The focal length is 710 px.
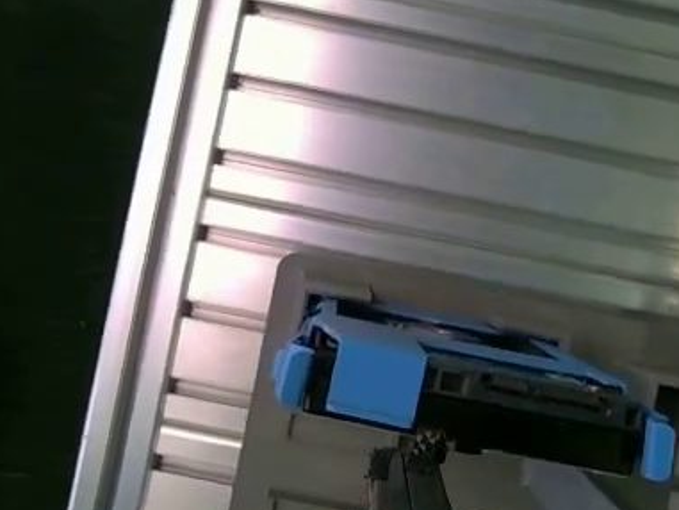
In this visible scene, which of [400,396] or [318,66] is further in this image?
[318,66]

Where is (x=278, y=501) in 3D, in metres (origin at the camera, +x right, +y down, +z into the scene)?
(-0.029, 0.119, 0.350)

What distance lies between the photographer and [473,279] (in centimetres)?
36.0

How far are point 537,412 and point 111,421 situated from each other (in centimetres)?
23.5

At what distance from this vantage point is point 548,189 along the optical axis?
0.357 metres

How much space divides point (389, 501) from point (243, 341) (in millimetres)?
228

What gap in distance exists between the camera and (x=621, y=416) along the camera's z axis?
0.209 m

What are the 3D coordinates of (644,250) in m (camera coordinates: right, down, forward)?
(0.157, -0.002, 0.358)

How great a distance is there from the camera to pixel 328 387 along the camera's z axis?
207 mm

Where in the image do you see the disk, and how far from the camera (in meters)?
[467, 380], 0.210 meters

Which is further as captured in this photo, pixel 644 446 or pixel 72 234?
pixel 72 234

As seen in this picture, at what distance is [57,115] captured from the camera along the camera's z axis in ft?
3.717

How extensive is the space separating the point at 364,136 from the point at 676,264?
17.4 cm

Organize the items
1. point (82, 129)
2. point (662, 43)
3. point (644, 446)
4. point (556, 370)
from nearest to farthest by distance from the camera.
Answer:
point (644, 446) → point (556, 370) → point (662, 43) → point (82, 129)

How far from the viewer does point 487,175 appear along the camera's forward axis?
35.7cm

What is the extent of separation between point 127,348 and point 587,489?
22.4 cm

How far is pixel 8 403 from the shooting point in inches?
45.63

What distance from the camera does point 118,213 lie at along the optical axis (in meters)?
1.129
